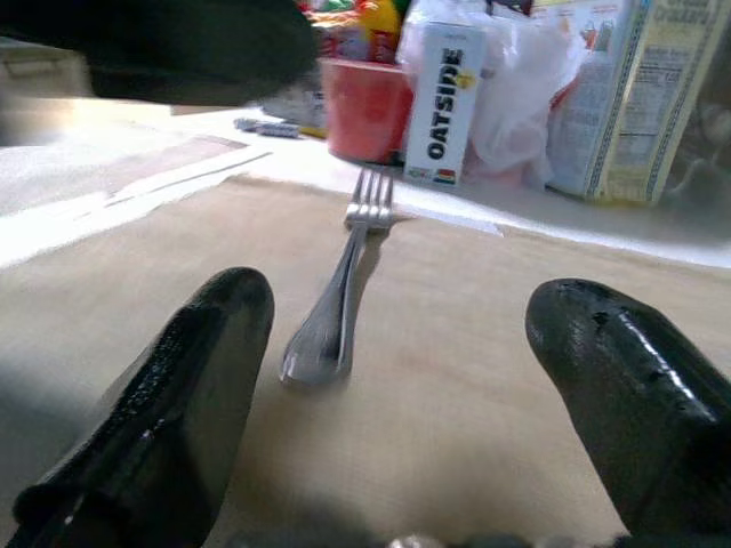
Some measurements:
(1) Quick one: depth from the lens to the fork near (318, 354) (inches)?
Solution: 5.7 inches.
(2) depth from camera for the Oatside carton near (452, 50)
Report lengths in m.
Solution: 0.337 metres.
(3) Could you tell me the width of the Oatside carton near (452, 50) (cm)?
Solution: 4.5 centimetres.
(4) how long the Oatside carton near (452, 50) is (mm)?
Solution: 115 millimetres.
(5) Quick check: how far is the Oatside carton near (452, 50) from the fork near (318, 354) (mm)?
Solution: 278 millimetres.
